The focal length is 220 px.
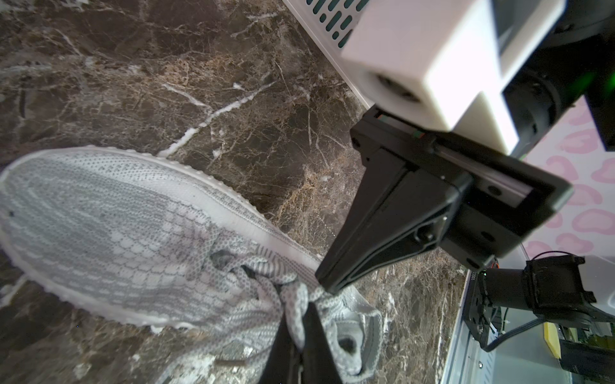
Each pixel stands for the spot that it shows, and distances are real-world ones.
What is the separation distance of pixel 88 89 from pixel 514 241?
25.9 cm

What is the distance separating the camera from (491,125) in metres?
0.071

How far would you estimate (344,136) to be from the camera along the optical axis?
0.933 ft

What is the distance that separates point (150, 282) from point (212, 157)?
3.92 inches

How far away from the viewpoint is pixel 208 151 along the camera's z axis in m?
0.183

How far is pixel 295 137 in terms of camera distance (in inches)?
9.37

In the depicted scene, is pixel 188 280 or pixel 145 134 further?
pixel 145 134

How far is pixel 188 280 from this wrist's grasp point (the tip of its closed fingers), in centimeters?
6.8

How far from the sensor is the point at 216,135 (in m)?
0.190

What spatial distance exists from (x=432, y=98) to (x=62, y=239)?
0.160 m

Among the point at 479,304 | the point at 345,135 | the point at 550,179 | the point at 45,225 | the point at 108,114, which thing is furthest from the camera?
the point at 479,304

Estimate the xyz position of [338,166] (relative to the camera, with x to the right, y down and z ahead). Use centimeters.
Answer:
(4.8, -2.9, 26.6)

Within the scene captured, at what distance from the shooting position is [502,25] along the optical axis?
0.047m

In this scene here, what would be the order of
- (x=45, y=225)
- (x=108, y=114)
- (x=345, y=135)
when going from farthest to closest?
(x=345, y=135), (x=108, y=114), (x=45, y=225)

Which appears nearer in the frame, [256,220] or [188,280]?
[188,280]

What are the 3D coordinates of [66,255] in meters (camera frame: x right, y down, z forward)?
(-0.112, 0.029, 0.103)

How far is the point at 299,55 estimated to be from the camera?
0.269m

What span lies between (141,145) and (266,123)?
0.109 meters

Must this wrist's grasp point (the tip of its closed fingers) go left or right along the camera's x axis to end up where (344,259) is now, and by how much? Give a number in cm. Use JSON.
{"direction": "right", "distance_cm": 2.2}

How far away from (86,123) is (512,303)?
0.586 m

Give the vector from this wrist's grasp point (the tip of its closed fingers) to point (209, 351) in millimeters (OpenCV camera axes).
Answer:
(-64, 56, 57)

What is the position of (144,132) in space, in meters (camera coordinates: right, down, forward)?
(-0.116, -0.041, 0.160)

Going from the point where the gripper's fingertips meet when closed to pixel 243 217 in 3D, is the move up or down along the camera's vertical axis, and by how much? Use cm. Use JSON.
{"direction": "up", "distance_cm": 3.3}

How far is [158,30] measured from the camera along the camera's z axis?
180 millimetres

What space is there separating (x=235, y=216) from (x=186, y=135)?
81mm

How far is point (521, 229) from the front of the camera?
0.091 metres
